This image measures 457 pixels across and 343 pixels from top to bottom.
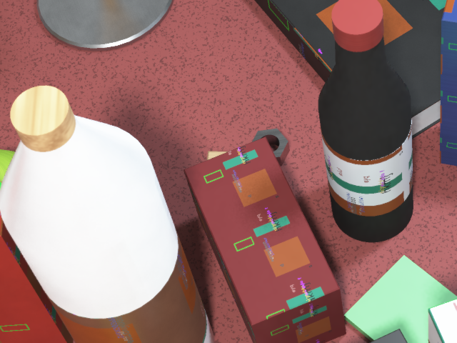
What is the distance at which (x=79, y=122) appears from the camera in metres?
0.661

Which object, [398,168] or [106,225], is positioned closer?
[106,225]

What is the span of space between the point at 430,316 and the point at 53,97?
9.36 inches

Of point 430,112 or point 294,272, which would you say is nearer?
point 294,272

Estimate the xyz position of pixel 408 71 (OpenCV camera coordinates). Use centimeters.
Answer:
(13.6, -7.6, 95.7)

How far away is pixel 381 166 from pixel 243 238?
0.105 m

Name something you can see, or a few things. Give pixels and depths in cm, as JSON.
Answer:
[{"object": "bottle", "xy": [97, 228], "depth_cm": 67.3}]

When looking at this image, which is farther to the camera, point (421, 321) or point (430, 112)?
point (430, 112)

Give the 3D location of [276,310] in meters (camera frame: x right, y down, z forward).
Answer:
(0.031, 0.090, 0.821)

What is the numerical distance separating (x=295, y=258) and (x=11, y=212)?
0.226m

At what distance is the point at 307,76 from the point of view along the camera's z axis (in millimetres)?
1004

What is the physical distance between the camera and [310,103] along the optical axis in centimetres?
99.0

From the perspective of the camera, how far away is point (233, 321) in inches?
35.59

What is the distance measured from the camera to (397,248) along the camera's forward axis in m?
0.916

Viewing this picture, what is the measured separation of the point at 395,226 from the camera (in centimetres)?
90.9

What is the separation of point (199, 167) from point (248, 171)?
0.035 metres

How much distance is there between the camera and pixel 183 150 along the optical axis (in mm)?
984

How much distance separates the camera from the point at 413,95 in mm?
945
